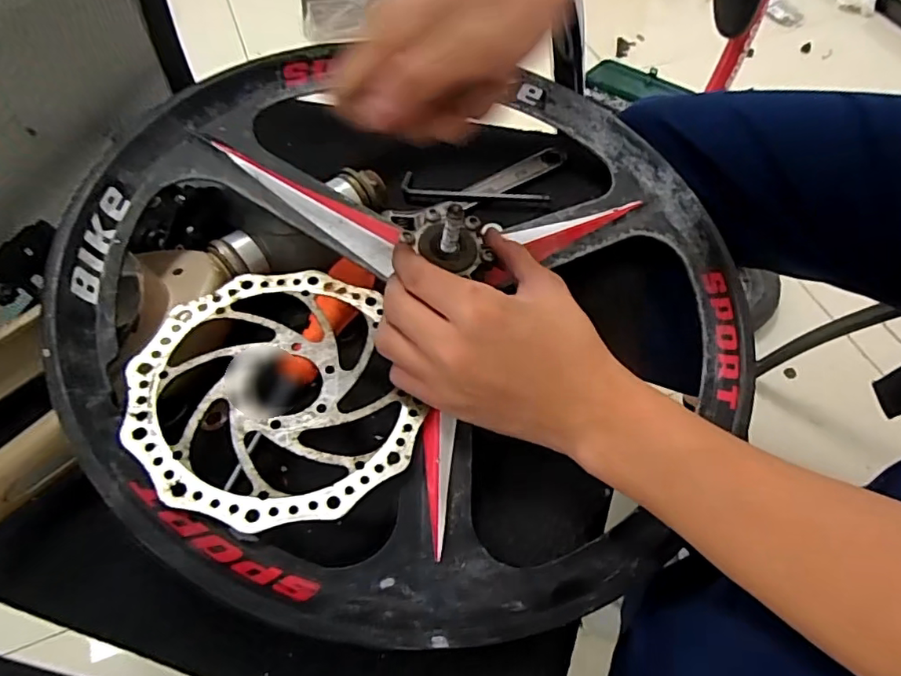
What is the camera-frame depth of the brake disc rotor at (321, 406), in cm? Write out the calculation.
Opposite edges: (123, 412), (424, 412)
Physical span parallel to the image plane ≈ 16.2 cm
Span in the image = 424 − 123 = 301 px
Focal length ≈ 550 px
Depth = focal length × physical span ÷ span in the image = 550 × 16.2 ÷ 301 = 29.6 cm
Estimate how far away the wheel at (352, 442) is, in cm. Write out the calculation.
Opposite edges: (44, 354), (757, 354)
Physical span parallel to the image plane ≈ 44.0 cm
Span in the image = 757 − 44 = 713 px
Depth = focal length × physical span ÷ span in the image = 550 × 44.0 ÷ 713 = 33.9 cm
